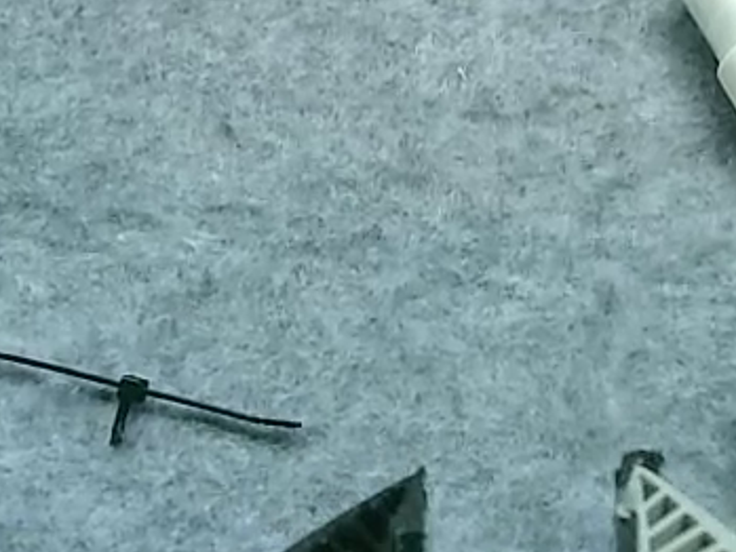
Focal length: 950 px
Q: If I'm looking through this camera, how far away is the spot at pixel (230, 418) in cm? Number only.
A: 18.8
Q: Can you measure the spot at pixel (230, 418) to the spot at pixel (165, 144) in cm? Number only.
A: 6.2
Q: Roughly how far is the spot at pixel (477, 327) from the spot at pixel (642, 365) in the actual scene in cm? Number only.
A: 3.2
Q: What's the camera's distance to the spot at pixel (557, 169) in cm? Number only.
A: 19.3
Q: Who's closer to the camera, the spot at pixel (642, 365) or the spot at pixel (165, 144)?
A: spot at pixel (642, 365)
